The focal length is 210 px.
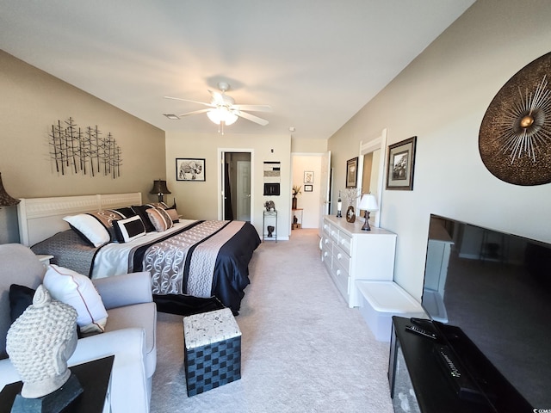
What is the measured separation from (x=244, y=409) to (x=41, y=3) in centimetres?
295

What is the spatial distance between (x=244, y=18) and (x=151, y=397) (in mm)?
2598

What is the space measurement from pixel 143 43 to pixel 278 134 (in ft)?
10.9

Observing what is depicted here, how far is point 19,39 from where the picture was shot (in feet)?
5.87

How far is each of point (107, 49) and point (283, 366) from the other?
305 cm

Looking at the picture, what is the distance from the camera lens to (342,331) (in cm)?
195

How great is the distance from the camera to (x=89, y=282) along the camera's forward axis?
3.91 feet

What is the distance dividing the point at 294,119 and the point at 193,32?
2.33 metres

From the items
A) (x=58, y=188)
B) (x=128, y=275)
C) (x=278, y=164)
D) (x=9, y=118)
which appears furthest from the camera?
(x=278, y=164)

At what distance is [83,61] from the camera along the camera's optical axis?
2.11 metres

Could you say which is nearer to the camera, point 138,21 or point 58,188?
point 138,21

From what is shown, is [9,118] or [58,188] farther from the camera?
[58,188]

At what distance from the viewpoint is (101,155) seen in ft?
10.2

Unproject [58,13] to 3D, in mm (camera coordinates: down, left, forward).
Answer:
(-1387, 1554, 1523)

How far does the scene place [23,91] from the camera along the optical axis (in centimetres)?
214

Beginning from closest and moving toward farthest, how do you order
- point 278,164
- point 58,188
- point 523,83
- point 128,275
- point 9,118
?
point 523,83 < point 128,275 < point 9,118 < point 58,188 < point 278,164

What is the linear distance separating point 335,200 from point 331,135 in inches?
60.1

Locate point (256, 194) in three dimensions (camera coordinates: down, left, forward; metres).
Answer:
(-0.28, 0.47, 5.11)

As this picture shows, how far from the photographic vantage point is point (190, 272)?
210 centimetres

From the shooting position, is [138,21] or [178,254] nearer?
[138,21]

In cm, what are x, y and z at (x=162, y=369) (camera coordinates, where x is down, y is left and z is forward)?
(117, 81, 152)

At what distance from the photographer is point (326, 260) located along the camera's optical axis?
334cm

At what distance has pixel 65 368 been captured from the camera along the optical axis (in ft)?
2.48
